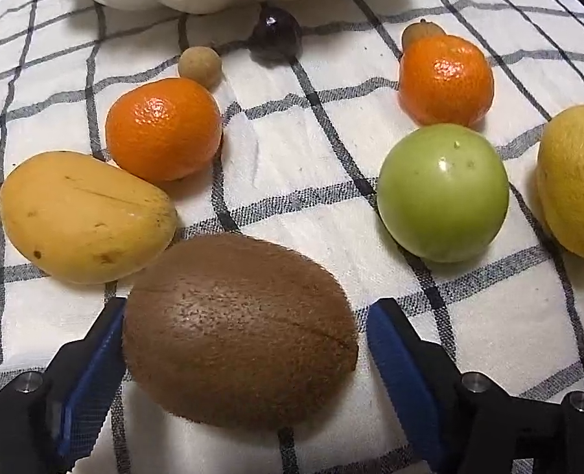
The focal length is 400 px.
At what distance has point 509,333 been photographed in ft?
0.437

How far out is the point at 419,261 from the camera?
0.482 feet

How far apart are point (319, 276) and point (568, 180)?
0.100m

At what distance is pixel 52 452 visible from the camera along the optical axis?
6.0 cm

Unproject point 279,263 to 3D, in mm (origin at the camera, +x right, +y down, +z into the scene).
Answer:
(-3, 7, 103)

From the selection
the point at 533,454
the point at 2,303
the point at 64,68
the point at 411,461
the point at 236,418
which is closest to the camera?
the point at 533,454

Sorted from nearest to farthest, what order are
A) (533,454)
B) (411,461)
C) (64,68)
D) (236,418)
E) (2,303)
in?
(533,454) < (236,418) < (411,461) < (2,303) < (64,68)

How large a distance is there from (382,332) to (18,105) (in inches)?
9.16

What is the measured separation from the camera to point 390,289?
0.468 ft

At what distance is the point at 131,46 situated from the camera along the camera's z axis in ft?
0.681

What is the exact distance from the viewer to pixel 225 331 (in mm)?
88

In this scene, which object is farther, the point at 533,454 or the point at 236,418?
the point at 236,418

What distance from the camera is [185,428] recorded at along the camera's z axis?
12.2 centimetres

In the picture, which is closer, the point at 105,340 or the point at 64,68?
the point at 105,340

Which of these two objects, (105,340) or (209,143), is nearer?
(105,340)

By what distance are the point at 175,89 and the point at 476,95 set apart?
0.414 feet

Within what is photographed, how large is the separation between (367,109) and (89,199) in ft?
0.424

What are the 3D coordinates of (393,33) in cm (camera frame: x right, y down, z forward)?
(6.2, -11.6, 20.5)

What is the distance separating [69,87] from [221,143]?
11.1cm

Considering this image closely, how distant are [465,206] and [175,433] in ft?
0.392

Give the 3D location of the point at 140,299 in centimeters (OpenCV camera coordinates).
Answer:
(-3.8, 1.6, 9.6)

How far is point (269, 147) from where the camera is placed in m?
0.172

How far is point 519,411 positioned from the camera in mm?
72
